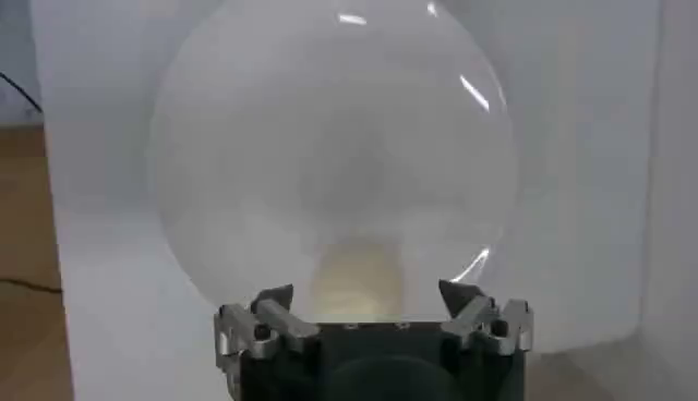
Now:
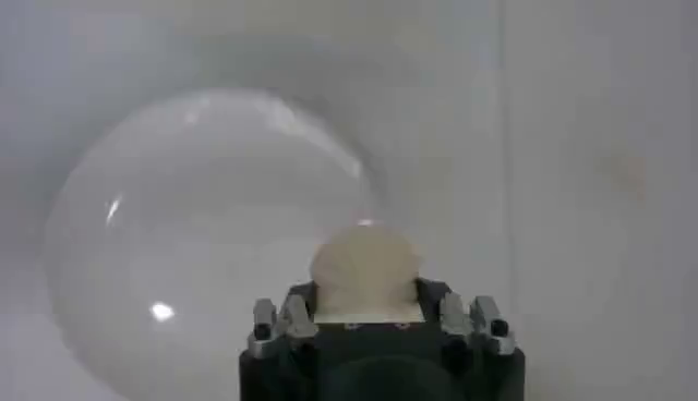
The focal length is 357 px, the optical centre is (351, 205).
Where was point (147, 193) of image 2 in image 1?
[255, 91]
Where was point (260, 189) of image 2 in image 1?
[376, 98]
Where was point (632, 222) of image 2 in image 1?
out of view
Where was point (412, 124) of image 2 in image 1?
[550, 38]
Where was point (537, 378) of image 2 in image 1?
[671, 354]
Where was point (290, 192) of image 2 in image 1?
[410, 105]
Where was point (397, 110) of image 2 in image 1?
[534, 19]
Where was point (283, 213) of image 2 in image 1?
[399, 129]
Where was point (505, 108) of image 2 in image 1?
[664, 25]
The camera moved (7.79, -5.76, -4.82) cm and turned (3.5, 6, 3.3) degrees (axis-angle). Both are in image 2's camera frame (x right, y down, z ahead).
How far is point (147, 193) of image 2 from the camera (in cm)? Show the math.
Same point in image 1: (255, 91)
Lens distortion: small
Corrected for the turn = (255, 91) rotated by (-3.5, -6, -3.3) degrees = (210, 118)
Disparity in y = 118 - 193 = -75 px
Pixels from centre = 118 - 205 = -87 px
Depth = (focal length * move down - pixels from centre * move ahead) / disparity = (357 * (-5.76) - (-87) * (-4.82)) / (-75) = (-2056.32 - 419.34) / (-75) = -2475.66 / (-75) = 33.0 cm
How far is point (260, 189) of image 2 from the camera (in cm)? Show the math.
Same point in image 1: (376, 98)
Lens distortion: small
Corrected for the turn = (376, 98) rotated by (-3.5, -6, -3.3) degrees = (333, 121)
Disparity in x = 333 - 260 = 73 px
Pixels from centre = 333 - 351 = -18 px
Depth = (focal length * move right - pixels from centre * move ahead) / disparity = (357 * 7.79 - (-18) * (-4.82)) / 73 = (2781.03 - 86.76) / 73 = 2694.27 / 73 = 36.9 cm
